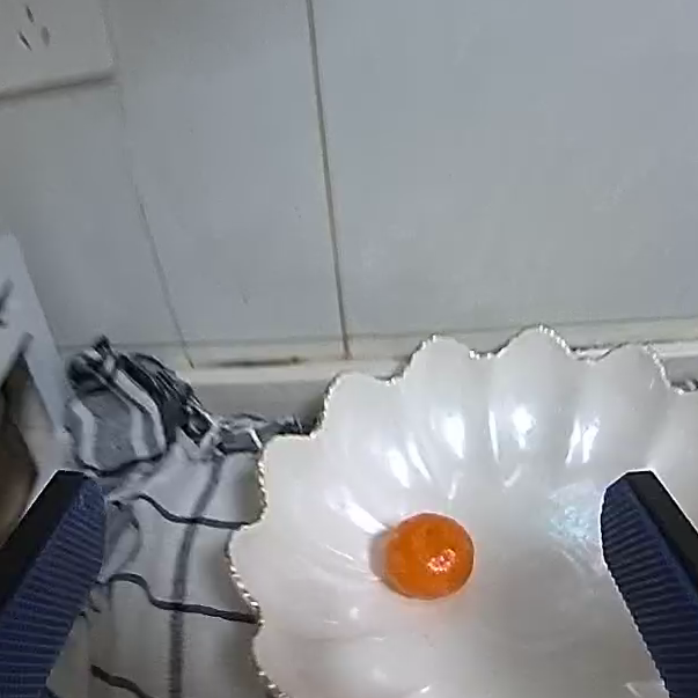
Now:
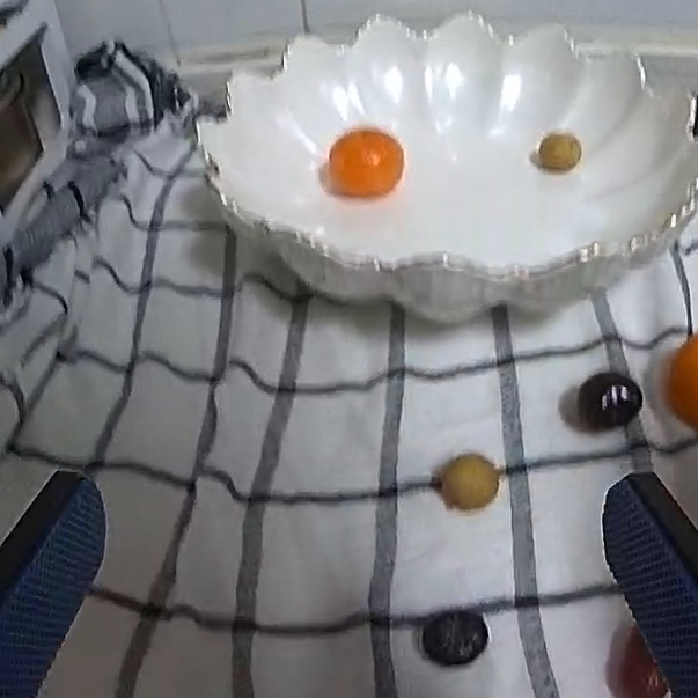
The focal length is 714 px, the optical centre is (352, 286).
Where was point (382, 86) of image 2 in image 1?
[442, 437]
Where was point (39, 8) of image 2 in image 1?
[19, 315]
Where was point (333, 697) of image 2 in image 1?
out of view
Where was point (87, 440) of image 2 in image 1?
out of view
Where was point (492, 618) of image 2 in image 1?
out of view
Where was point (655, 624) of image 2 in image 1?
on the gripper
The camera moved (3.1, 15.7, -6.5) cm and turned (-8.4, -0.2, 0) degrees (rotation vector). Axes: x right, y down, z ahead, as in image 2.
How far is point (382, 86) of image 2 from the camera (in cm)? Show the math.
Same point in image 1: (442, 437)
Lens distortion: small
With the camera's turn undone = (442, 437) rotated by (8.4, 0.2, 0) degrees = (443, 330)
Parallax in y = 330 − 86 = 244 px
Pixels from centre = 330 − 286 = 44 px
Depth = (focal length × move down − pixels from centre × move ahead) / parallax = (714 × 15.7 − 44 × (-6.5)) / 244 = (11209.8 − (-286)) / 244 = 11495.8 / 244 = 47.1 cm
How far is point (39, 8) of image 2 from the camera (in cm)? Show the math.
Same point in image 1: (19, 315)
Lens distortion: too large to triangulate
Depth ≈ 44.1 cm
